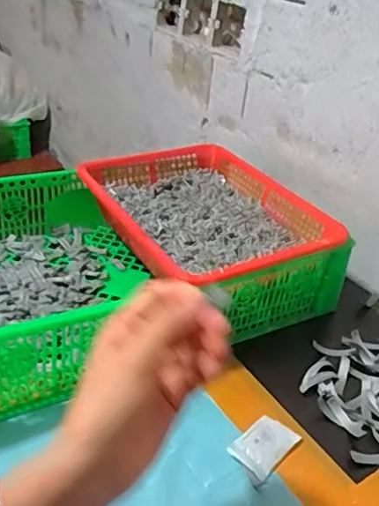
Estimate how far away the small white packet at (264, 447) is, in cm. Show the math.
Edges: (296, 433), (252, 484)
Actual size ≈ 6.0 cm
Apparent size = √((296 − 252)² + (484 − 433)²) = 67 px
Focal length ≈ 550 px
Depth = focal length × actual size / apparent size = 550 × 6.0 / 67 = 49.3 cm
